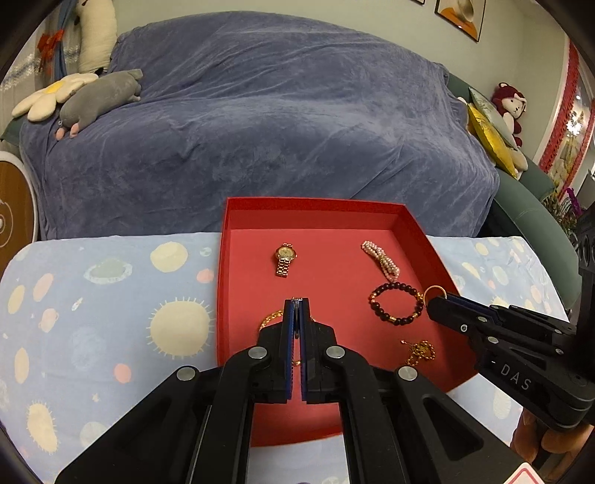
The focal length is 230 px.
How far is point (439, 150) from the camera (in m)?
0.755
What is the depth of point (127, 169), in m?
0.553
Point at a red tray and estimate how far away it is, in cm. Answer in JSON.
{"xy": [331, 271], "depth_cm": 26.4}
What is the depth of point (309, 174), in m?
0.684
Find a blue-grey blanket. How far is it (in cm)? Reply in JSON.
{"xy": [269, 105], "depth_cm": 69.0}
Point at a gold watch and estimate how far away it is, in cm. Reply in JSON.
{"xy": [286, 254], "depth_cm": 25.1}
